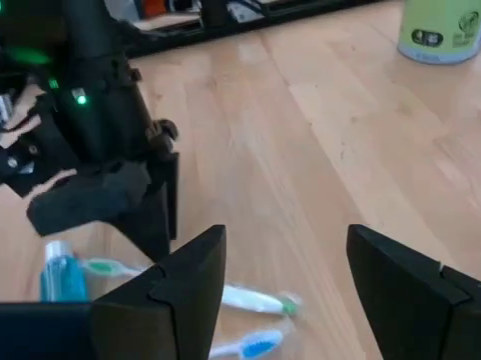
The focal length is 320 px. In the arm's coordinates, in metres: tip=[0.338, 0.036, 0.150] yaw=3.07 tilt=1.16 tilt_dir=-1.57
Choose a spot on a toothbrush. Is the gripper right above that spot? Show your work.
Toothbrush: at (259, 343)
Going straight down, the gripper lands: below the picture
Offset right in the picture ≈ -0.033 m
Offset up in the picture ≈ 0.016 m
Picture right, in the arm's axes = (cos(yaw), sin(yaw)) = (cos(3.07), sin(3.07)) = (-0.997, 0.072)
Picture up, in the arm's axes = (-sin(yaw), cos(yaw)) = (-0.072, -0.997)
Move = offset right × picture right + offset up × picture up = -0.033 × (-0.997, 0.072) + 0.016 × (-0.072, -0.997) = (0.032, -0.018) m
New position = tip + move = (0.338, 0.036) + (0.032, -0.018) = (0.370, 0.018) m
Length of the move = √(0.032² + (-0.018)²) = 0.037 m
Lined up (within 0.02 m)? 0.037 ≥ 0.02, so no
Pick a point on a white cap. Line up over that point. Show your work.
White cap: at (58, 248)
Going straight down, the gripper lands: below the picture
Offset right in the picture ≈ -0.209 m
Offset up in the picture ≈ 0.097 m
Picture right, in the arm's axes = (cos(yaw), sin(yaw)) = (cos(3.07), sin(3.07)) = (-0.997, 0.072)
Picture up, in the arm's axes = (-sin(yaw), cos(yaw)) = (-0.072, -0.997)
Move = offset right × picture right + offset up × picture up = -0.209 × (-0.997, 0.072) + 0.097 × (-0.072, -0.997) = (0.201, -0.112) m
New position = tip + move = (0.338, 0.036) + (0.201, -0.112) = (0.539, -0.076) m
Length of the move = √(0.201² + (-0.112)²) = 0.230 m
Already lined up (within 0.02 m)? 0.230 ≥ 0.02, so no
